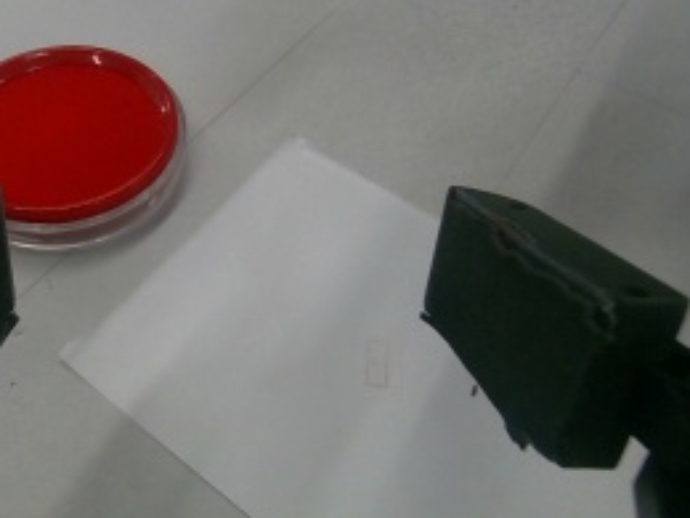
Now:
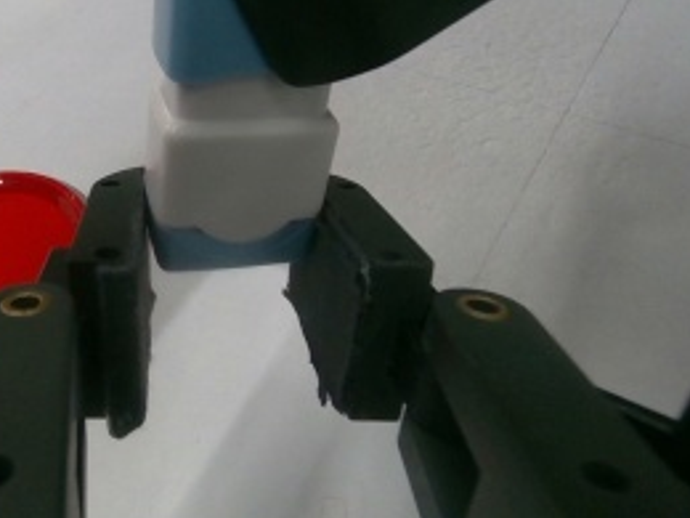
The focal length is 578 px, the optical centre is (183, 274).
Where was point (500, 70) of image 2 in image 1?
[525, 29]
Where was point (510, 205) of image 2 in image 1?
[529, 137]
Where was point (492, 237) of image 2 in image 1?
[512, 159]
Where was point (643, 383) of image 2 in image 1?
hidden
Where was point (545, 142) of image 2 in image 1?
[559, 91]
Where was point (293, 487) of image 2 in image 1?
[345, 329]
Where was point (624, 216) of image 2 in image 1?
[619, 155]
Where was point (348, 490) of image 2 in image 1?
[391, 335]
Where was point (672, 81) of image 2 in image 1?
[664, 57]
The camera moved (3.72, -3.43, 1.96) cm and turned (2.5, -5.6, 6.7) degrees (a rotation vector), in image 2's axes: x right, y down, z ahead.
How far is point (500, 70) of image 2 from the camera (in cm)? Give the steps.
Same point in image 1: (525, 29)
Lens distortion: small
Without the rotation = (525, 29) rotated by (-2.5, 5.6, -6.7) degrees = (566, 1)
Parallax in y = 1 − 70 = -69 px
Pixels from centre = 1 − 274 = -273 px
Depth = (focal length × move down − pixels from centre × move ahead) ÷ parallax = (578 × (-3.43) − (-273) × 1.96) ÷ (-69) = (-1982.54 − (-535.08)) ÷ (-69) = -1447.46 ÷ (-69) = 21.0 cm
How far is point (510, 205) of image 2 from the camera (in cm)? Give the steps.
Same point in image 1: (529, 137)
Lens distortion: small
Without the rotation = (529, 137) rotated by (-2.5, 5.6, -6.7) degrees = (588, 111)
Parallax in y = 111 − 205 = -94 px
Pixels from centre = 111 − 274 = -163 px
Depth = (focal length × move down − pixels from centre × move ahead) ÷ parallax = (578 × (-3.43) − (-163) × 1.96) ÷ (-94) = (-1982.54 − (-319.48)) ÷ (-94) = -1663.06 ÷ (-94) = 17.7 cm
